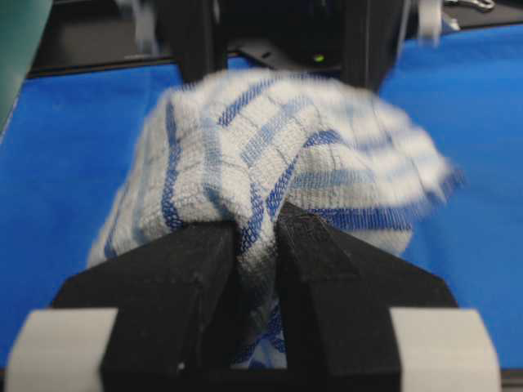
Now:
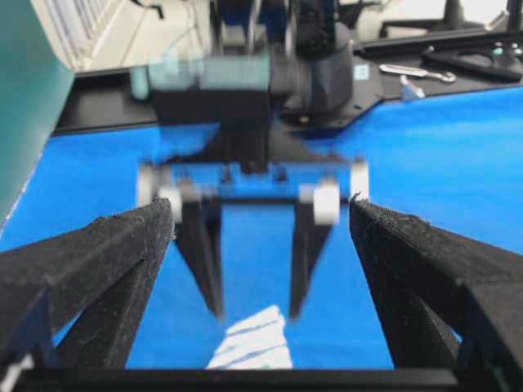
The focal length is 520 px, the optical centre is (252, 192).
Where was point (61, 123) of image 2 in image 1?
[38, 62]
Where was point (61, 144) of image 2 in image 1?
[39, 88]
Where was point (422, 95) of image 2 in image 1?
[456, 28]
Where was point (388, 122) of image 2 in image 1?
[417, 60]
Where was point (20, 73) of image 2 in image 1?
out of view
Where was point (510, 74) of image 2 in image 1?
out of view
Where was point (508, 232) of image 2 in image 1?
out of view
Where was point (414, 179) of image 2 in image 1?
[449, 133]
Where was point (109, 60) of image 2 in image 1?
out of view
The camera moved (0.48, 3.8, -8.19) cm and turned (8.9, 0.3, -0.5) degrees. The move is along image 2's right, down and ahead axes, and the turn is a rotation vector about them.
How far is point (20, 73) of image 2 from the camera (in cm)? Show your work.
Same point in image 1: out of view, so can't triangulate
Depth by eye ~ 75.3 cm
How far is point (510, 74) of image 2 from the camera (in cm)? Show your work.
Same point in image 1: out of view, so can't triangulate
Depth by eye ~ 71.1 cm
